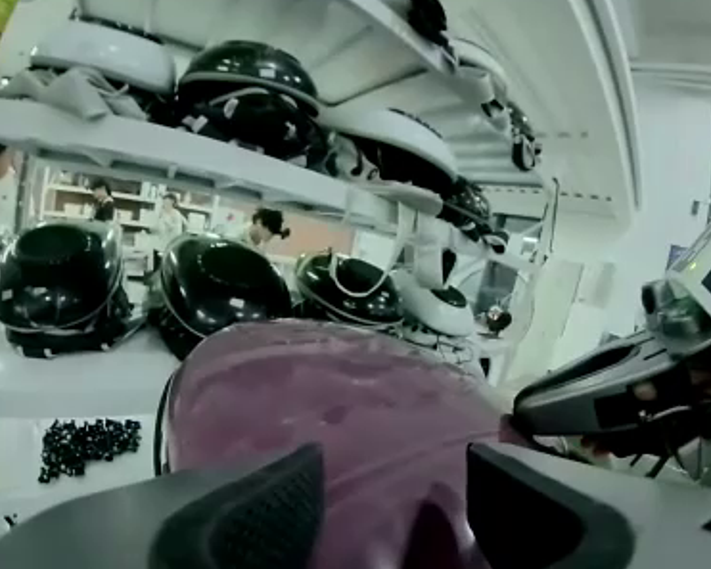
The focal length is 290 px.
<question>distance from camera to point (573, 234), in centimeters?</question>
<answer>358 cm</answer>
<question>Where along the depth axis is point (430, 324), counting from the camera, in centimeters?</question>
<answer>98 cm</answer>
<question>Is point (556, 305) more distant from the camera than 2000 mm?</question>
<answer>yes</answer>
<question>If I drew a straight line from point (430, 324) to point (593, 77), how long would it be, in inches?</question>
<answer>68 in</answer>
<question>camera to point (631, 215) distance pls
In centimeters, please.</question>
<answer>280 cm</answer>
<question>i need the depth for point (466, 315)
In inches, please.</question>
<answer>40 in</answer>
